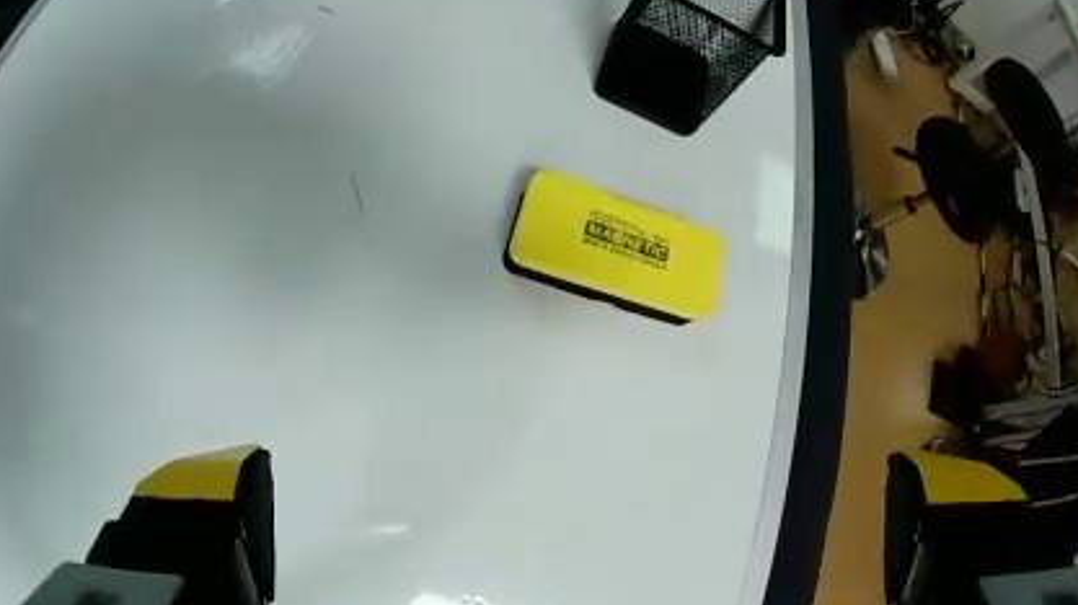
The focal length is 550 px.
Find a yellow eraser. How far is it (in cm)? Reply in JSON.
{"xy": [585, 239], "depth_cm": 26.7}
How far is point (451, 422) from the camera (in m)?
0.237
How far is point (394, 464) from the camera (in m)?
0.222
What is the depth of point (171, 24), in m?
0.255
